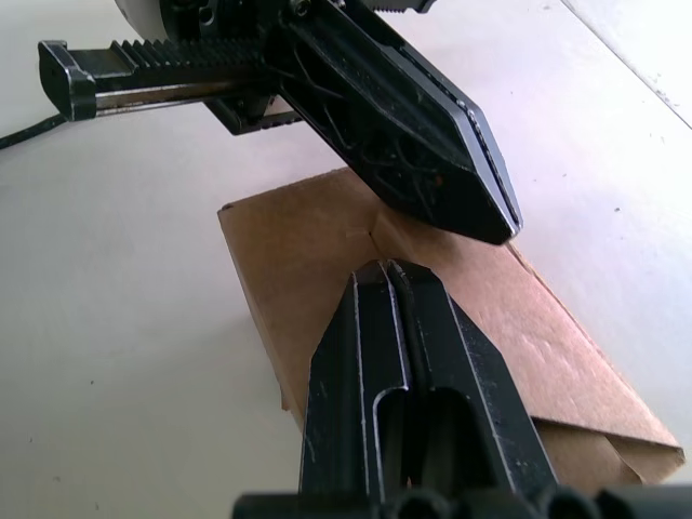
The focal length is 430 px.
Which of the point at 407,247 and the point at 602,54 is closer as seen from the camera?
the point at 407,247

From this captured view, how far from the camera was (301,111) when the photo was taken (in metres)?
0.106

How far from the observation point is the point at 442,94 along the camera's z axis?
0.307ft

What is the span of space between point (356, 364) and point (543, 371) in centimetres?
5.0

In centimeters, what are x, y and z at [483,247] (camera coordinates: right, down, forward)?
(3.6, -0.3, 11.0)

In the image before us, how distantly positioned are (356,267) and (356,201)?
2.1cm

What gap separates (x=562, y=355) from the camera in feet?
0.305

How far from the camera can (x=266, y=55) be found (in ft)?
0.339

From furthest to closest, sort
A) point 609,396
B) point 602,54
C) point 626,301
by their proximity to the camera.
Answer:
1. point 602,54
2. point 626,301
3. point 609,396

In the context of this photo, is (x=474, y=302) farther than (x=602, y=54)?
No

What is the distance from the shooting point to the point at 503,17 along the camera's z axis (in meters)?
0.259

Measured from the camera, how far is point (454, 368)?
6.3cm

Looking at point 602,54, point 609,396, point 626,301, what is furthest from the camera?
point 602,54

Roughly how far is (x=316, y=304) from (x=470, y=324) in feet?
0.128

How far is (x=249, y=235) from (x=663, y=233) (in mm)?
184

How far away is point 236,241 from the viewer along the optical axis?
11.1 cm

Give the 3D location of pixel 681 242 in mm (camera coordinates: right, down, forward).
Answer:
(148, -8, 183)

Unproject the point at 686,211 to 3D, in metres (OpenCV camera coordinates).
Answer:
(0.157, -0.022, 0.192)

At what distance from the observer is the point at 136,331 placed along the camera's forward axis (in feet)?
0.488

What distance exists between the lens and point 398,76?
9.3cm

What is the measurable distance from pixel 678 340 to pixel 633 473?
110 millimetres

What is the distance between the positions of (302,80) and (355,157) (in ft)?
0.074
